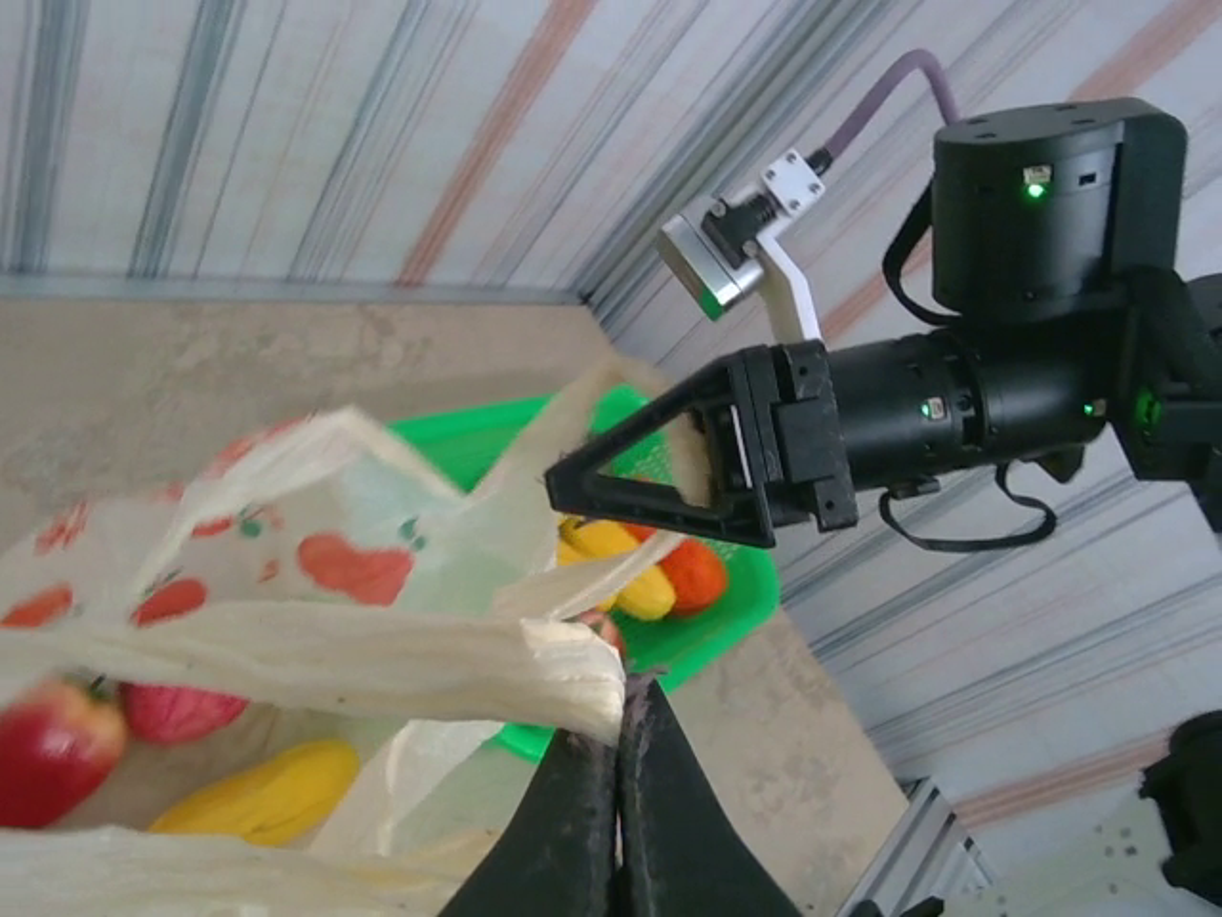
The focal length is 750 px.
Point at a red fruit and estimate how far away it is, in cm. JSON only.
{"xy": [167, 715], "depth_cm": 40.0}
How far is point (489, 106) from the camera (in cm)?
67.6
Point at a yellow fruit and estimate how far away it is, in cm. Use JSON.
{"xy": [270, 803], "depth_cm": 40.0}
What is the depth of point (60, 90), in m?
0.474
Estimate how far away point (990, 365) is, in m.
0.267
